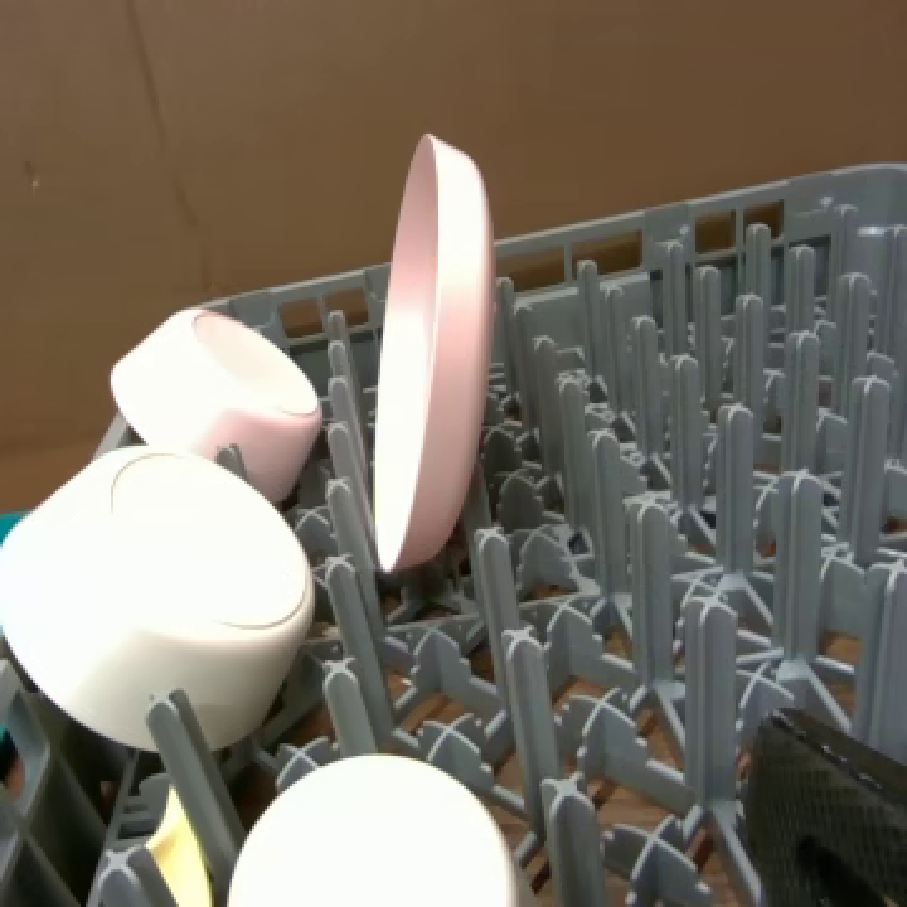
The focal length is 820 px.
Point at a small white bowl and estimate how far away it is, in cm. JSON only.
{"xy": [152, 578], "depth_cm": 26.6}
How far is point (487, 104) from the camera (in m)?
0.53
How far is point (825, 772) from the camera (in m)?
0.08
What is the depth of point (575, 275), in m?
0.55
